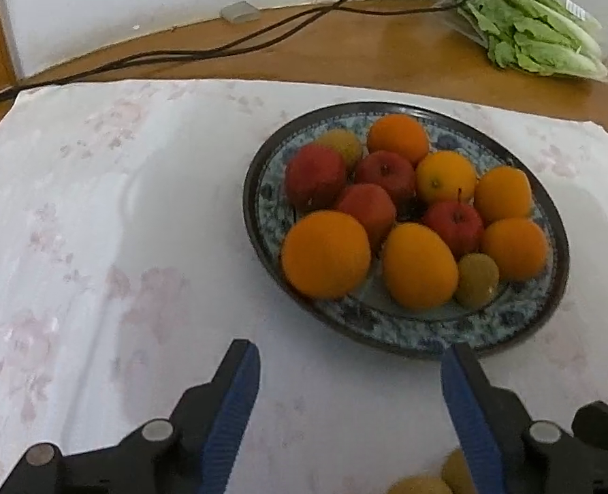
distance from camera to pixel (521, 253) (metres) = 0.174
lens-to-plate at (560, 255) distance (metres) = 0.192
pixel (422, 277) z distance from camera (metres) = 0.164
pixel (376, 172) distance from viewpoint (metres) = 0.196
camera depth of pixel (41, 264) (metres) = 0.184
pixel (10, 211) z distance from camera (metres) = 0.202
